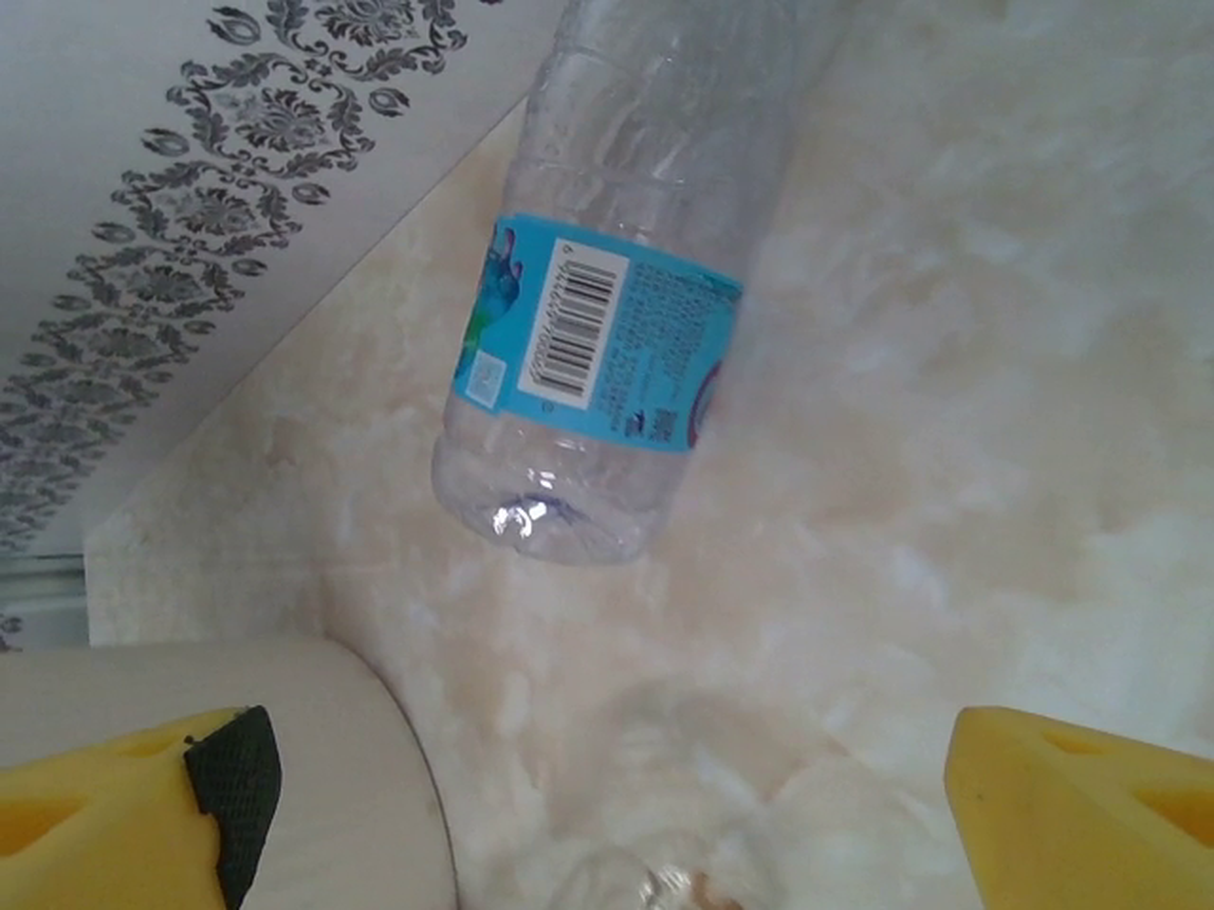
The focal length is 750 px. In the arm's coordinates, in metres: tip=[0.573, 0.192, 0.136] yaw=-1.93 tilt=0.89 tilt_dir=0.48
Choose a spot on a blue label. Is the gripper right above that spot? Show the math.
Blue label: pixel (596, 336)
Spot straight below the gripper: (938, 639)
Gap right in the picture ≈ -0.054 m
Gap up in the picture ≈ 0.073 m
Picture right, in the arm's axes = (cos(yaw), sin(yaw)) = (cos(-1.93), sin(-1.93)) = (-0.352, -0.936)
Picture up, in the arm's axes = (-sin(yaw), cos(yaw)) = (0.936, -0.352)
Move = gap right × picture right + gap up × picture up = -0.054 × (-0.352, -0.936) + 0.073 × (0.936, -0.352) = (0.087, 0.025) m
New position = tip + move = (0.573, 0.192) + (0.087, 0.025) = (0.660, 0.217) m
Distance to move = √(0.087² + 0.025²) = 0.091 m
Lined up (within 0.02 m)? 0.091 ≥ 0.02, so no
